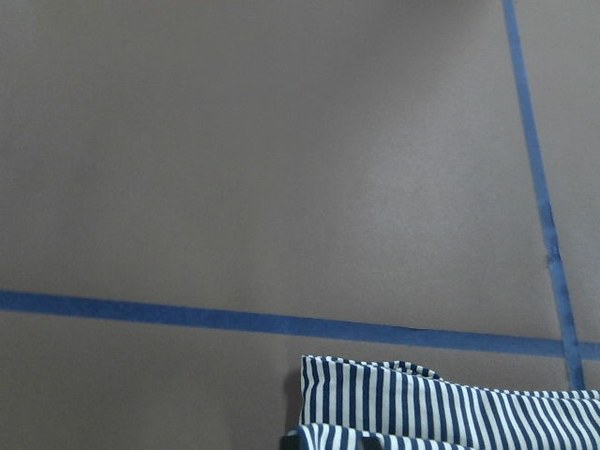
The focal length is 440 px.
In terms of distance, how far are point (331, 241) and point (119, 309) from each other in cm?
12.1

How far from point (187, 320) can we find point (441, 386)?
0.435ft

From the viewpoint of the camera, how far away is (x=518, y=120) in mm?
312

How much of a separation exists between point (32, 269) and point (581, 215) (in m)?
0.334

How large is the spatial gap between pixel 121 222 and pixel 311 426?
14.8 cm

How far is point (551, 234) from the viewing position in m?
0.280

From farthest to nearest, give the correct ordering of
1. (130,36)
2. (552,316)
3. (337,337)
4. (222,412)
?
(130,36) > (552,316) > (337,337) > (222,412)

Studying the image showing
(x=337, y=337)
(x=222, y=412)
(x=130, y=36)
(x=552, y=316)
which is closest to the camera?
(x=222, y=412)

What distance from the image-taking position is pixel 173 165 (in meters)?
0.262

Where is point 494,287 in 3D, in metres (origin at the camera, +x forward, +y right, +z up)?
(0.260, 0.116, -0.036)

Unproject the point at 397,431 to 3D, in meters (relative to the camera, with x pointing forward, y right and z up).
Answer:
(0.204, 0.045, -0.096)

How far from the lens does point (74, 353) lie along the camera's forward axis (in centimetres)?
21.5

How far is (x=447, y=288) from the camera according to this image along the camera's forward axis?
0.255 m

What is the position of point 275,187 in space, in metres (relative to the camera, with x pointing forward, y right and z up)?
(0.265, -0.015, 0.024)

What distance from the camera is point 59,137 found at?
10.20 inches

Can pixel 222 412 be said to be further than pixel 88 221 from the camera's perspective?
No

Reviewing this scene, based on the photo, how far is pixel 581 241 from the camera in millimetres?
281

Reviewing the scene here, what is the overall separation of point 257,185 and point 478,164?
0.490ft

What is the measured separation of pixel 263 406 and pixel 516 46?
0.323 meters

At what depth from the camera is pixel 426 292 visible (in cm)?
25.2

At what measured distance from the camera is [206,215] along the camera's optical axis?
25.2cm
